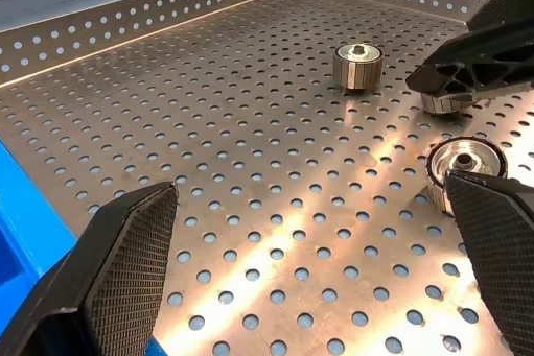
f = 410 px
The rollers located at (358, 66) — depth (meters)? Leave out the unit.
0.29

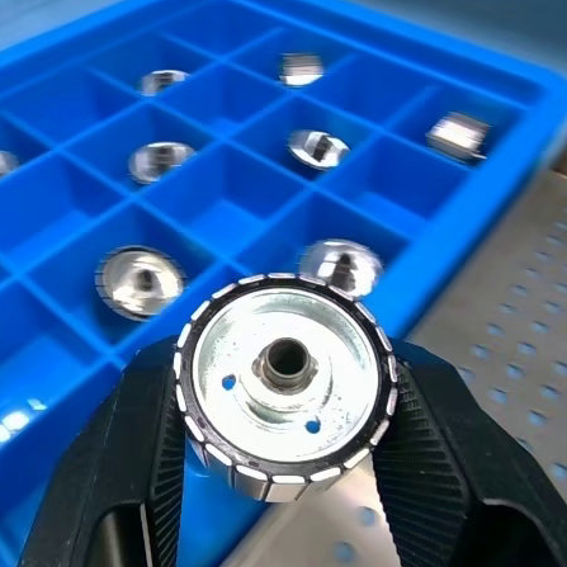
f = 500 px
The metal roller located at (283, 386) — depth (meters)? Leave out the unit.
0.08

